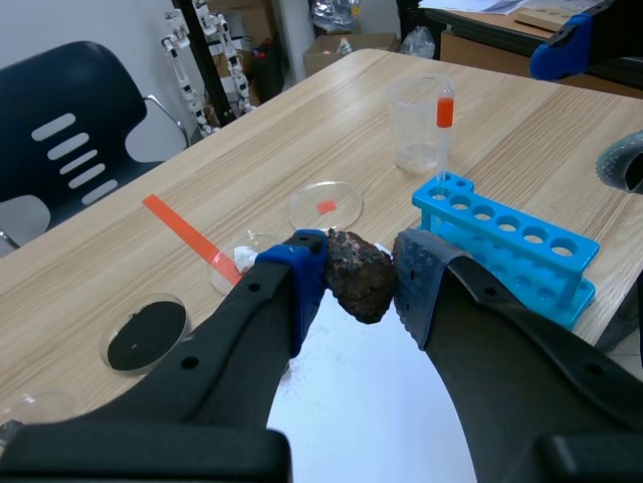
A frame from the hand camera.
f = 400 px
gripper opening for the rough dark brown mineral near 360,274	0.03 m
sensor-to-rough dark brown mineral near 360,274 distance	0.13 m
